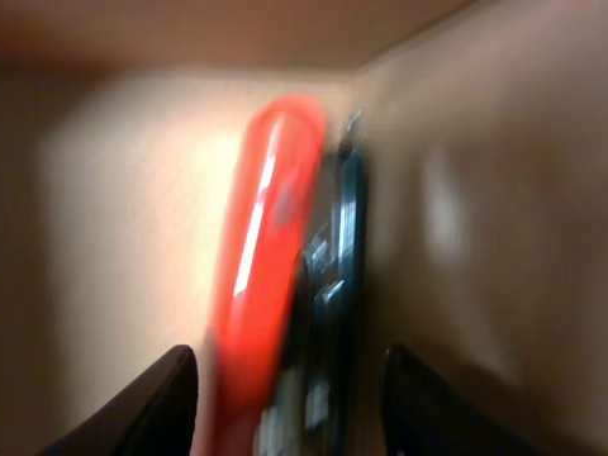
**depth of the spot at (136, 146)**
103 mm

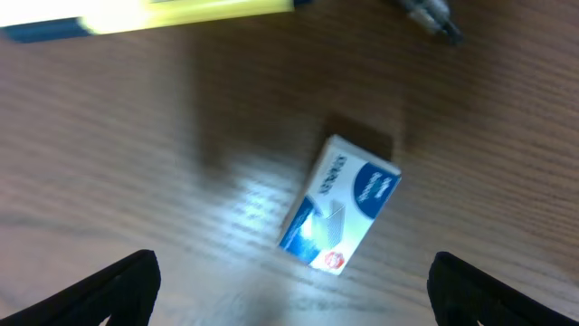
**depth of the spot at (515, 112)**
118 mm

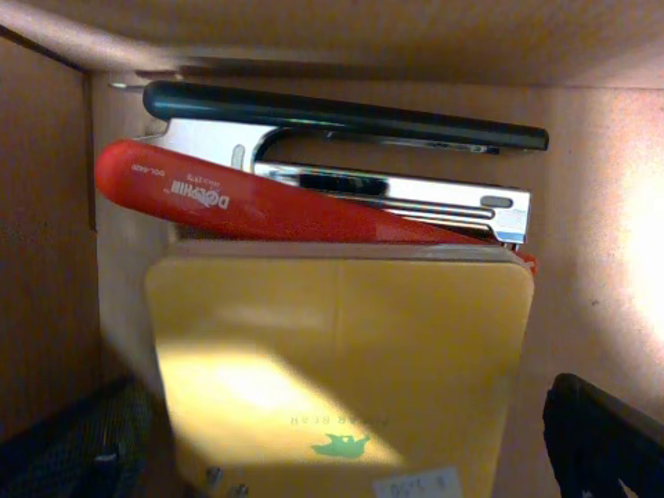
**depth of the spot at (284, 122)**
102 mm

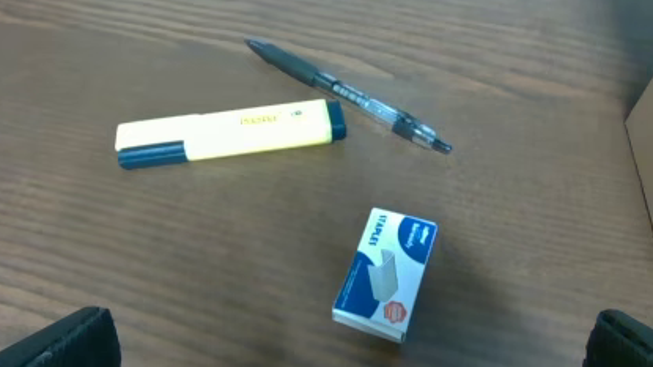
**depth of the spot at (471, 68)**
311 mm

